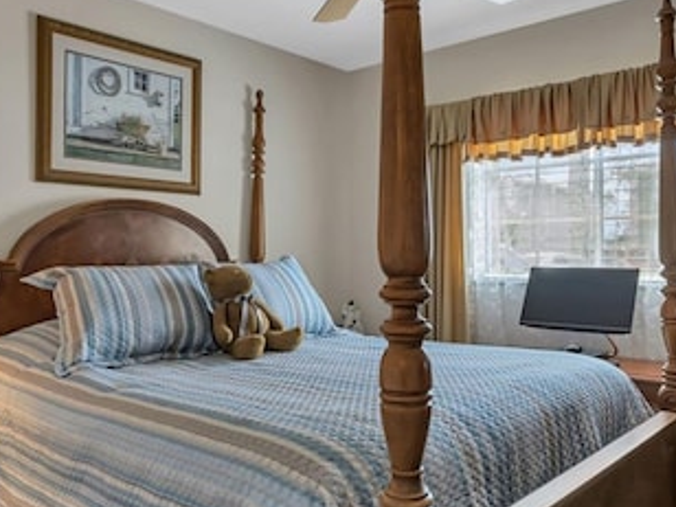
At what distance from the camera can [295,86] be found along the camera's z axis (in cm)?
419

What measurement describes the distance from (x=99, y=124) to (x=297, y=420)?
2.18 metres

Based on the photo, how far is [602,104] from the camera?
3.24 metres

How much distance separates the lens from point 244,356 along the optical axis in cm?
257

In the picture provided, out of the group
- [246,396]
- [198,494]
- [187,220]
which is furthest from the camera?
[187,220]

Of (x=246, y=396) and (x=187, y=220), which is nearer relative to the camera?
(x=246, y=396)

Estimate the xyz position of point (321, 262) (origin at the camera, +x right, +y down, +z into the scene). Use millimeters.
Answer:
(-109, 60, 4394)

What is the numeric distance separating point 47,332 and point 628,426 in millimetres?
2219

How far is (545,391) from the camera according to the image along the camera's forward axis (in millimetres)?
1936

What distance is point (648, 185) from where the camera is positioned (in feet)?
10.5

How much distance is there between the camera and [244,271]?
2899mm

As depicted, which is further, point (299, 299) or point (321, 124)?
point (321, 124)

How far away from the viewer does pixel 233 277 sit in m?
2.80

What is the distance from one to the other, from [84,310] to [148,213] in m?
0.96

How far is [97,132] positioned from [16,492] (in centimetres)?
176

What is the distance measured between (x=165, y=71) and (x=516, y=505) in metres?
2.82

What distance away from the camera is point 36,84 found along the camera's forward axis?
2960mm

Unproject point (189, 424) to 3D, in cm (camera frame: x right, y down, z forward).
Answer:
(-38, 44, 164)

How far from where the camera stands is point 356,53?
416 centimetres

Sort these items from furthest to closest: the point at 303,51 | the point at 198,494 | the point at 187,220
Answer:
the point at 303,51, the point at 187,220, the point at 198,494

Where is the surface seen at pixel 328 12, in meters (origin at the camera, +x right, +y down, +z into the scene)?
(-0.04, -0.97, 2.60)

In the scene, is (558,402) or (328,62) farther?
(328,62)

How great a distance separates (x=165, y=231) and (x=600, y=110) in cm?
232
